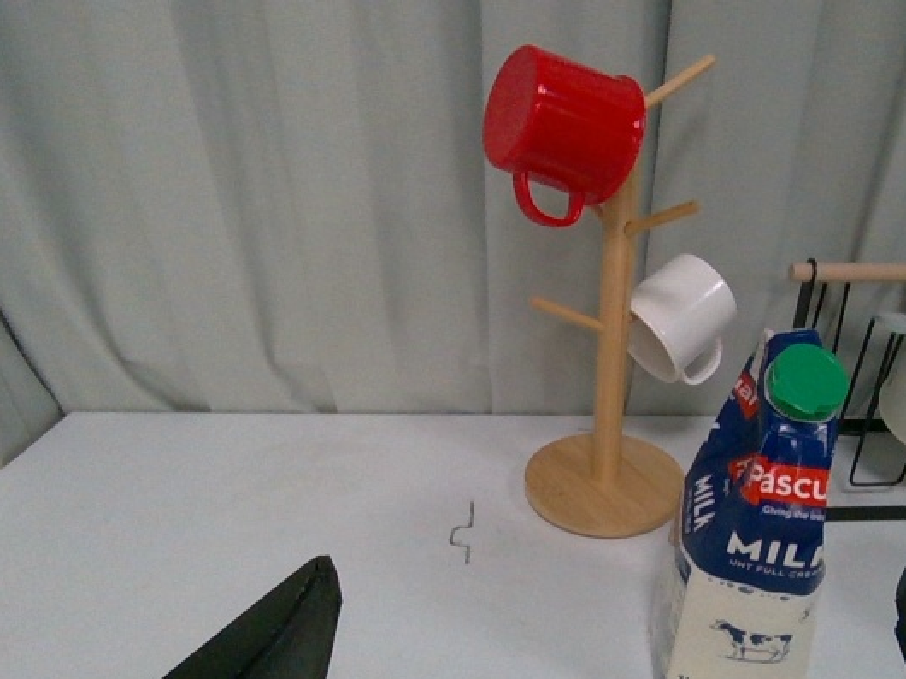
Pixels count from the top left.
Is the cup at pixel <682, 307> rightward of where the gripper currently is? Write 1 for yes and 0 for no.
1
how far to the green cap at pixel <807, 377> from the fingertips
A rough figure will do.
approximately 21 centimetres
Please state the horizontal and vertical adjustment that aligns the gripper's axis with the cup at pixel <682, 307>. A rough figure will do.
9 centimetres to the right / 10 centimetres down
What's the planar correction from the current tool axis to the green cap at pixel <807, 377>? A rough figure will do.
10 centimetres to the right / 5 centimetres down
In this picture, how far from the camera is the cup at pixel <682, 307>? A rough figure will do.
approximately 47 centimetres
